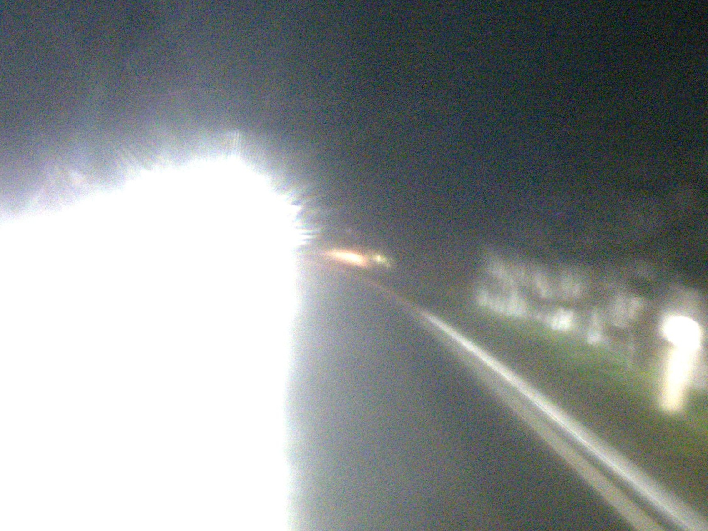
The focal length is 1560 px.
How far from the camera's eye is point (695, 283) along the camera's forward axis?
11.6 m

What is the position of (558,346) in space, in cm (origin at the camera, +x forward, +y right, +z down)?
(1920, 252, 100)

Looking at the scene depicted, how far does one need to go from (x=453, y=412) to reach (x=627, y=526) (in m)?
5.27

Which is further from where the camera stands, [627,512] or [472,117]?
[472,117]

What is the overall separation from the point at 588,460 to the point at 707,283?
5.93 ft

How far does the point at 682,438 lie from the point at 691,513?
2.20m

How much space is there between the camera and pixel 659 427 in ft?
37.5

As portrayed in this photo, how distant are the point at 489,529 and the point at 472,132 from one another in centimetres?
6287

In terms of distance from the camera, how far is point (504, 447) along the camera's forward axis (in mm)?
11204

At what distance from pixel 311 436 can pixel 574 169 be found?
37.9ft

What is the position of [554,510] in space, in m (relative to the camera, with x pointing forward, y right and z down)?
(8.61, 1.11, 1.35)

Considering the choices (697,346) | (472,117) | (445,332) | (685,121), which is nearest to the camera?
(697,346)

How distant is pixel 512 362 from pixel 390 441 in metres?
6.55

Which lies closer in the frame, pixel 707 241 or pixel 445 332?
pixel 707 241

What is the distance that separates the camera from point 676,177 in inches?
598

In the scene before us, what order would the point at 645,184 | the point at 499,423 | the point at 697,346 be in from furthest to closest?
the point at 645,184, the point at 499,423, the point at 697,346

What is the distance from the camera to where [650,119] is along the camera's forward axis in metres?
16.9

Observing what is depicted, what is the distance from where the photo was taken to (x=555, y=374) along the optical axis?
51.4 ft

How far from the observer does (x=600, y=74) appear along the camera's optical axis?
129ft

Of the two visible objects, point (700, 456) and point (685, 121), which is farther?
point (685, 121)

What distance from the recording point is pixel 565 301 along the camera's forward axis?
842 inches

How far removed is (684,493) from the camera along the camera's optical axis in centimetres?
881

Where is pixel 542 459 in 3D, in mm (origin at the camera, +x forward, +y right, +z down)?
(10707, 1296, 1328)
